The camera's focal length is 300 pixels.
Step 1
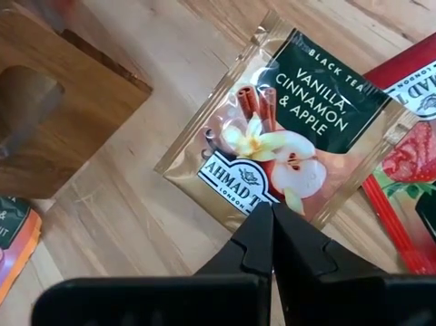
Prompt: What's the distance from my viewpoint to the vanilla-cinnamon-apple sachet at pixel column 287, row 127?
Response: 10.4 centimetres

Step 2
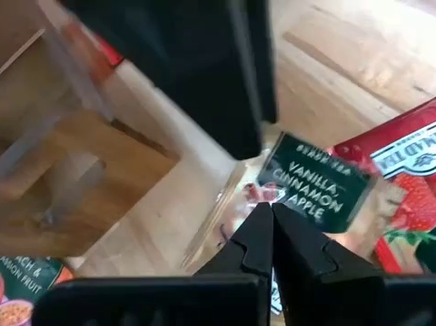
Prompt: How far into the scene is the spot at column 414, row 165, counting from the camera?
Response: 10.6 centimetres

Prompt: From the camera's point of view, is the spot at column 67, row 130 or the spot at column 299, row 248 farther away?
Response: the spot at column 67, row 130

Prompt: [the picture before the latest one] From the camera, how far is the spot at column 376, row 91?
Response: 9.6 centimetres

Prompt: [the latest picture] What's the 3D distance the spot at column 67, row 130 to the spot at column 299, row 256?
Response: 8.9 centimetres

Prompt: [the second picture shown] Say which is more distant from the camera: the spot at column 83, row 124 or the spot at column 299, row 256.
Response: the spot at column 83, row 124

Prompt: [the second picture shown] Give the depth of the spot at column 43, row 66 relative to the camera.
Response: 16.1 centimetres

